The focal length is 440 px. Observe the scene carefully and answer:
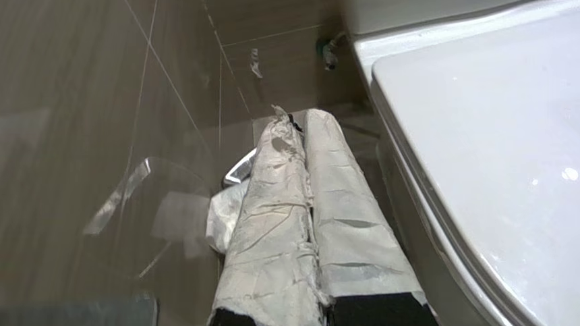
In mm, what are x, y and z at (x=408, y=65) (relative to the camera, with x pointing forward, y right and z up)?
(626, 165, 138)

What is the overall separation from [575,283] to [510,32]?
35.2 cm

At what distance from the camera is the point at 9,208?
0.271m

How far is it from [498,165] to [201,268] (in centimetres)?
41.1

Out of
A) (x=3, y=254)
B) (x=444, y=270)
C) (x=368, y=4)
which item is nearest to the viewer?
(x=3, y=254)

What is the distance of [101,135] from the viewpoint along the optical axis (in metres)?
0.404

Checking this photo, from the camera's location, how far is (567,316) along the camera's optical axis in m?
0.429

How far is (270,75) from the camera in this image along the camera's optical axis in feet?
3.698

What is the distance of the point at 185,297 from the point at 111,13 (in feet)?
1.161

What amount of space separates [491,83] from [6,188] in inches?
21.87

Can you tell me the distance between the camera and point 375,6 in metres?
0.656

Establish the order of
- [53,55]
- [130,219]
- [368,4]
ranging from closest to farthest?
[53,55], [130,219], [368,4]

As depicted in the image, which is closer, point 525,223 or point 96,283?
point 96,283

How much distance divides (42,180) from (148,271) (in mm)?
187

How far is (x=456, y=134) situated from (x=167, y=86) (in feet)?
1.284

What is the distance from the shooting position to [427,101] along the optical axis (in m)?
0.587

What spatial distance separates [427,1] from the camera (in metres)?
0.654

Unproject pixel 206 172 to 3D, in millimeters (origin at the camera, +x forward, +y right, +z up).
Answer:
(740, -144, -16)

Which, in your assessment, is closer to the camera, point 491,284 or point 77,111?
point 77,111

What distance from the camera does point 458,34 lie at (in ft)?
2.241

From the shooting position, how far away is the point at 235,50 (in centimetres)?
104.7

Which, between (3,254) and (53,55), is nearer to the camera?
(3,254)

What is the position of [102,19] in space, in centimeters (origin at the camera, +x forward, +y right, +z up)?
(44.2, -19.8, 15.0)
